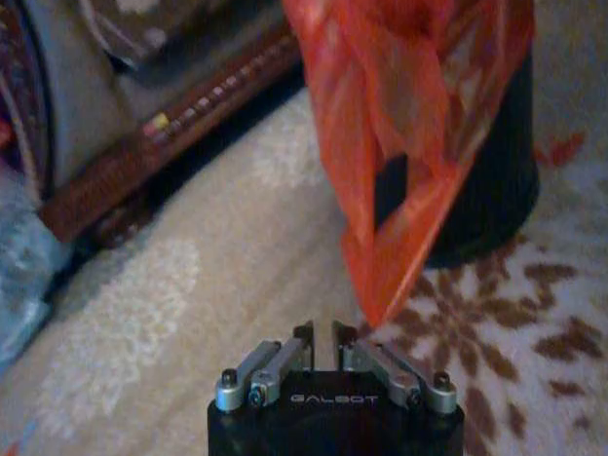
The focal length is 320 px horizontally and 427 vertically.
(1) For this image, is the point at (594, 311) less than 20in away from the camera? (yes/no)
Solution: Yes.
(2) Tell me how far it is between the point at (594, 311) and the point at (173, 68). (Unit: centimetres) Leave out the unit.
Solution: 80.3
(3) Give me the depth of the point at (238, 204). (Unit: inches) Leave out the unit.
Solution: 26.8
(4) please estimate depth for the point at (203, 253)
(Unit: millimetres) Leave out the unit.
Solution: 619
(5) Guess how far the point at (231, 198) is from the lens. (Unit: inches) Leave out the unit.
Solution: 28.0
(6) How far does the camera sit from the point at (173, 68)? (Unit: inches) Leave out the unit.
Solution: 29.3
